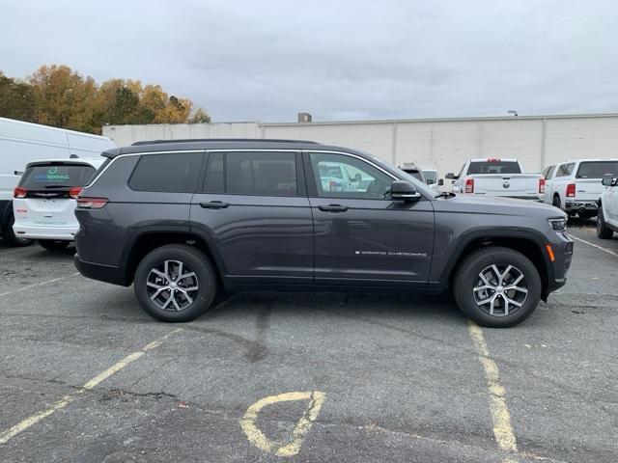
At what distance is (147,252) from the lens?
212 inches

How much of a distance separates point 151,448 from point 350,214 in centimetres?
277

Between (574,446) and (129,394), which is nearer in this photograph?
(574,446)

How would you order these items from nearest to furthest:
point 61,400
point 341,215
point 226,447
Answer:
1. point 226,447
2. point 61,400
3. point 341,215

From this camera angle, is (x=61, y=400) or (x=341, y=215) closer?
(x=61, y=400)

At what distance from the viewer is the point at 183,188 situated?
5.20m

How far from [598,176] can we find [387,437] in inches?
501

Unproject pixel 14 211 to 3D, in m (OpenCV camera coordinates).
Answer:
(-4.97, -0.33, 8.70)

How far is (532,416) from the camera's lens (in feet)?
10.9

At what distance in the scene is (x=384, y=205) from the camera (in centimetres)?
496

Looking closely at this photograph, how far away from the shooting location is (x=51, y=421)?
327 centimetres

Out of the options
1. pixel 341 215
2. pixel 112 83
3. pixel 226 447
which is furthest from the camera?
pixel 112 83

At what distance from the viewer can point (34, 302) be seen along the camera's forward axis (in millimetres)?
6109

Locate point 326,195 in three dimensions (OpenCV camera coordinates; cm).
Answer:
(18, -36, 505)

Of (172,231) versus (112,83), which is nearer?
(172,231)

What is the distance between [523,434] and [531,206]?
101 inches

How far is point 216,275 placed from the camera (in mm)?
5246

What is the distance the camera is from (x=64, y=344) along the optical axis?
4645 millimetres

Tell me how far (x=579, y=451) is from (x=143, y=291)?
3983 mm

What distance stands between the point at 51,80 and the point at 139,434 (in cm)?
5636

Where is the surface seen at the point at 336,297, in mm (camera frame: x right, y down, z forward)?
(330, 794, 6180)

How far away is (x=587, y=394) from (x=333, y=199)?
8.72ft

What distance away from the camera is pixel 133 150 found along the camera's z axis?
5.36m
